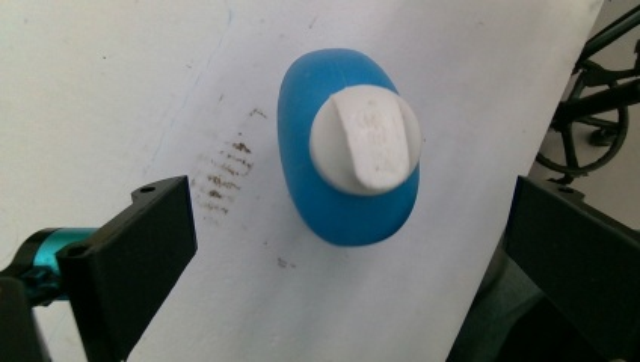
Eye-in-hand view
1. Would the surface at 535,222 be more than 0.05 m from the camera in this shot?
yes
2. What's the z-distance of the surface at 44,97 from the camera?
0.272 m
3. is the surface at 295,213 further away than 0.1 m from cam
yes
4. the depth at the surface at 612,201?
0.997 m
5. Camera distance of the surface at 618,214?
0.996 m
